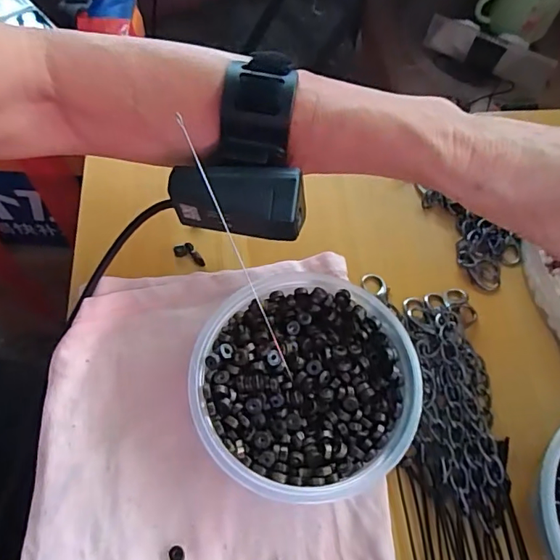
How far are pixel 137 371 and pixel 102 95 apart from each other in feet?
0.490

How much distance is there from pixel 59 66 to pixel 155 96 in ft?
0.154

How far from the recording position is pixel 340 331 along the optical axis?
260 millimetres

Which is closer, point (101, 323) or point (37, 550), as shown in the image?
point (37, 550)

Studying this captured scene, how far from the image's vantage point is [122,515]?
0.247 metres

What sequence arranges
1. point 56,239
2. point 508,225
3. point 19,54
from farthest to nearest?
1. point 56,239
2. point 508,225
3. point 19,54

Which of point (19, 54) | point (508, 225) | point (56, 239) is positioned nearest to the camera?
point (19, 54)

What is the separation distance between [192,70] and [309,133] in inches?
2.63

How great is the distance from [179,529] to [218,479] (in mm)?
30

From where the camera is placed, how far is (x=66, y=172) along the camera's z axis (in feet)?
1.520

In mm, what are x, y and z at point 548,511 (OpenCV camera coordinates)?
(123, 106, 223)

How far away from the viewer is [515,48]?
56.6cm

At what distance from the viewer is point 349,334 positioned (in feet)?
0.851

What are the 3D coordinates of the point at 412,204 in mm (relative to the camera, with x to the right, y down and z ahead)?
(94, -54, 346)

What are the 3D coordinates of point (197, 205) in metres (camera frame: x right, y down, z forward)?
(-0.043, -0.039, 0.254)

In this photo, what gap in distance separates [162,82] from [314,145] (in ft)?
0.271

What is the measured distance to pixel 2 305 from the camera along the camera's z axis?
2.309ft

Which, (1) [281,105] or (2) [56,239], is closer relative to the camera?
(1) [281,105]

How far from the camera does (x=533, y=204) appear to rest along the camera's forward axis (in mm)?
246

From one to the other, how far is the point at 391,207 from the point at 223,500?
22.1 cm

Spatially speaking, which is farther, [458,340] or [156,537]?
[458,340]

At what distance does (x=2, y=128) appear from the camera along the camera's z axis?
0.235 meters

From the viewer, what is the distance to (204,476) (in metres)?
0.257
